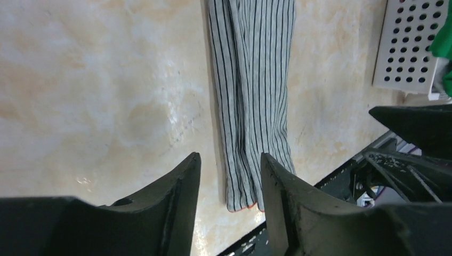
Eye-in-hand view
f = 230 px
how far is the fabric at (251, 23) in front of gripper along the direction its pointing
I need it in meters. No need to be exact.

0.12 meters

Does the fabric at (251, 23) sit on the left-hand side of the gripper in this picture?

no

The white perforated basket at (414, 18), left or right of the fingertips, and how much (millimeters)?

right: 277 millimeters

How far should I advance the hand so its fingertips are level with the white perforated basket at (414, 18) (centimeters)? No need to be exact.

26 centimeters

